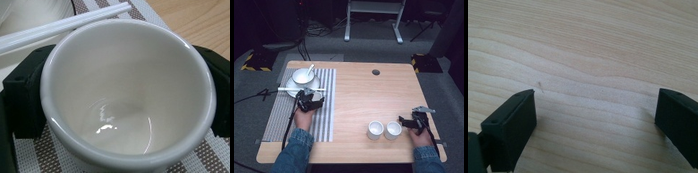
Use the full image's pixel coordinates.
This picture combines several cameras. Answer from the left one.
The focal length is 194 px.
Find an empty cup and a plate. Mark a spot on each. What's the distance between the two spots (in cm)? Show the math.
Empty cup: at (130, 61), depth ≈ 10.7 cm
Plate: at (40, 7), depth ≈ 17.7 cm
Difference in the image plane ≈ 9.0 cm
Depth difference = 17.7 − 10.7 = 7.0 cm
Distance = √(difference in the image plane² + depth difference²) = √(9.0² + 7.0²) = 11.4 cm
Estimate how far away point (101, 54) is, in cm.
10.4
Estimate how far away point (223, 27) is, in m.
0.187
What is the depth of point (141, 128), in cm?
11.3
